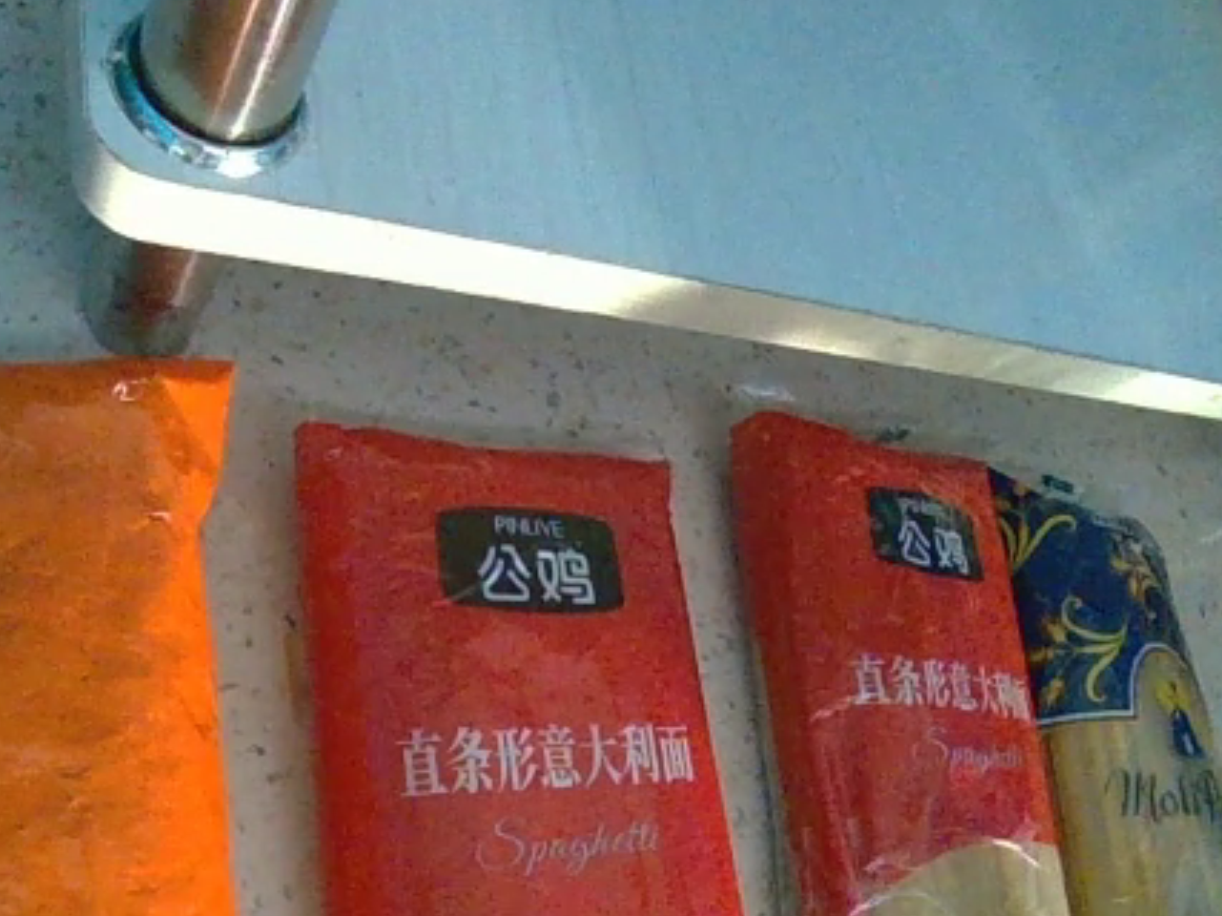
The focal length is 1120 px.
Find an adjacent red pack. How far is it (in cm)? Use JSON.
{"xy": [539, 865], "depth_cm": 19.8}
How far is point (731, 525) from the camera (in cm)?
28.4
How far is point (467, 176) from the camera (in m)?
0.20
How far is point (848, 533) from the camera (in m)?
0.26
